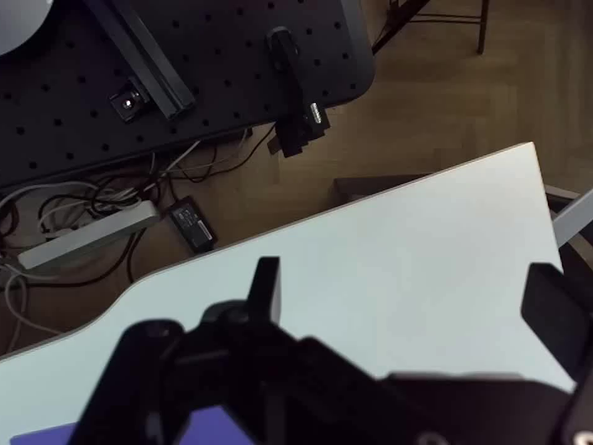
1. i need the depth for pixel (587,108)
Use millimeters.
1448 mm
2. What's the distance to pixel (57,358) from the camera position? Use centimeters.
45.6 cm
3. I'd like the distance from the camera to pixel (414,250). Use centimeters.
52.0 cm
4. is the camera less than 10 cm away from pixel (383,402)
Yes
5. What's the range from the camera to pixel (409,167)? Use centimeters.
132.9 cm
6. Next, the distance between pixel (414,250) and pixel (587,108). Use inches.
51.3 in
